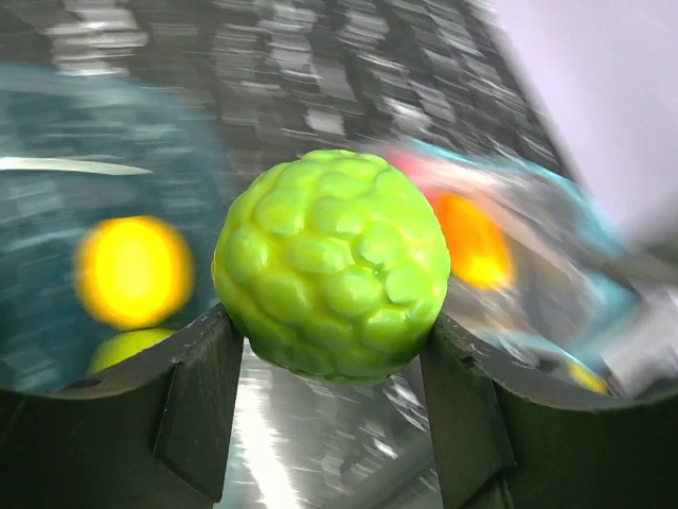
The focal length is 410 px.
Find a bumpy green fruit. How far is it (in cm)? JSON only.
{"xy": [331, 265], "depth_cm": 10.9}
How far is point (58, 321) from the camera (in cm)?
32.8
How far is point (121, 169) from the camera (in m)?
0.380
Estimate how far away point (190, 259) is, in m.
0.381
